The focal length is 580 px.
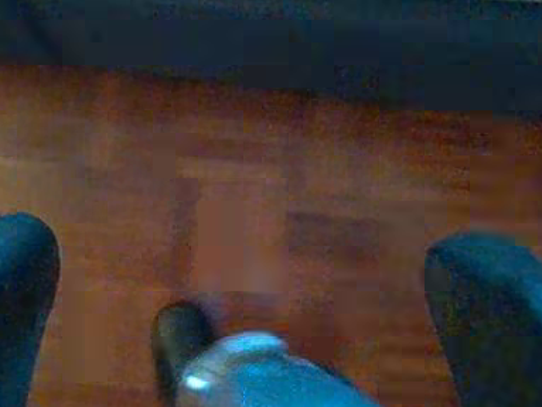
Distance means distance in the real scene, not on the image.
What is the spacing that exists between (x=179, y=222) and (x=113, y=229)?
0.075 m

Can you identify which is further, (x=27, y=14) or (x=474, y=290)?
(x=27, y=14)

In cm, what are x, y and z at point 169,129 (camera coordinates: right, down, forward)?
(-11.8, -8.4, 65.2)

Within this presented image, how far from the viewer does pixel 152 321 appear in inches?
25.07

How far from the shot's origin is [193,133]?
660mm

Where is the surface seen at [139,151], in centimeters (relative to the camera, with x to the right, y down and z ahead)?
(-15.3, -5.8, 65.0)

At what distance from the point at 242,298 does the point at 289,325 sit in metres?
0.063

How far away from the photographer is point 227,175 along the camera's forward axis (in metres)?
0.666

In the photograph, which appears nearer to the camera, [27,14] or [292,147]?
[27,14]

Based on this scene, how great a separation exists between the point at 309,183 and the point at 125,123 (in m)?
0.223

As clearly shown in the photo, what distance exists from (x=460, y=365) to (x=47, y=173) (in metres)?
0.618

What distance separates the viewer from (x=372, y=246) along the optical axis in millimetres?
689

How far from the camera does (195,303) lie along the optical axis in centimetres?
64.4

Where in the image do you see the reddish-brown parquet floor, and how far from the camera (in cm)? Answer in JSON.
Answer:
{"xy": [170, 183], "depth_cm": 65.2}

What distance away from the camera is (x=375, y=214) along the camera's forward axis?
0.691m

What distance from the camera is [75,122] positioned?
63.5cm

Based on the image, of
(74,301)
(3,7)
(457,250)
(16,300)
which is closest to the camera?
(16,300)

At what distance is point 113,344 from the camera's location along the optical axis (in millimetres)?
627
